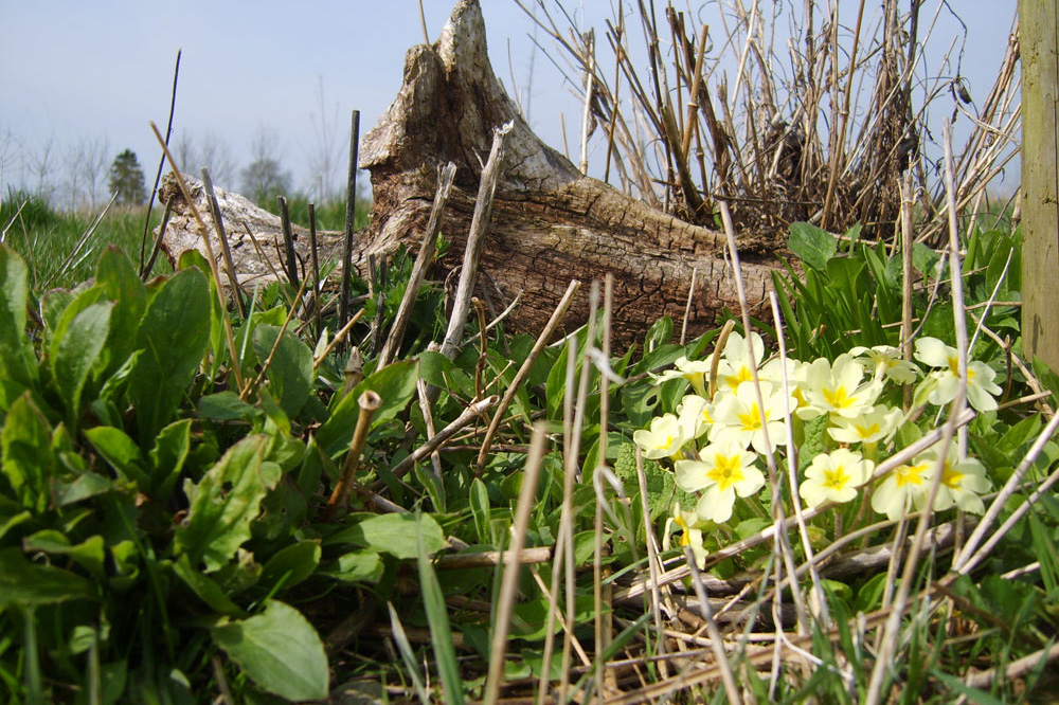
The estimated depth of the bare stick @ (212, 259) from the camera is 0.40 m.
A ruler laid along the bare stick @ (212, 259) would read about 0.12 m.
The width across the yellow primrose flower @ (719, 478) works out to 0.03 m.
